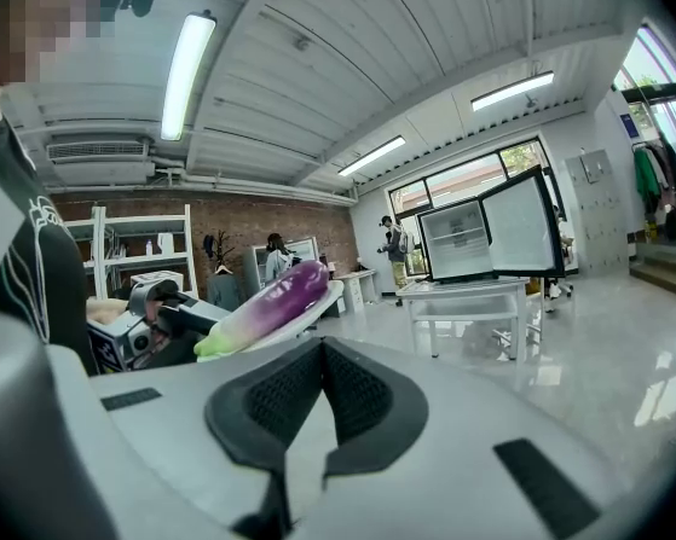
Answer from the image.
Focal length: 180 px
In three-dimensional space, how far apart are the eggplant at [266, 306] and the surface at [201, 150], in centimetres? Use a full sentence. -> Between the eggplant at [266, 306] and the surface at [201, 150], the distance is 297.1 centimetres.
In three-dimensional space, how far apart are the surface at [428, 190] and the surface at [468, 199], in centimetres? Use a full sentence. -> Between the surface at [428, 190] and the surface at [468, 199], the distance is 345.0 centimetres.
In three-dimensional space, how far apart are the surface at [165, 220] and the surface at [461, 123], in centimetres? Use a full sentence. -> Between the surface at [165, 220] and the surface at [461, 123], the distance is 466.2 centimetres.
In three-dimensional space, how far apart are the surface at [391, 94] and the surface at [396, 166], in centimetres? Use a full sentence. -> Between the surface at [391, 94] and the surface at [396, 166], the distance is 220.5 centimetres.
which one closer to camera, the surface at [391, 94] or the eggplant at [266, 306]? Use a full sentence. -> Looking at the surface at [391, 94] and the eggplant at [266, 306], what sits nearer the lens is the eggplant at [266, 306].
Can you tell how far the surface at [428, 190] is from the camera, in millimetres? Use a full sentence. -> The range from the camera to the surface at [428, 190] is 3788 millimetres.
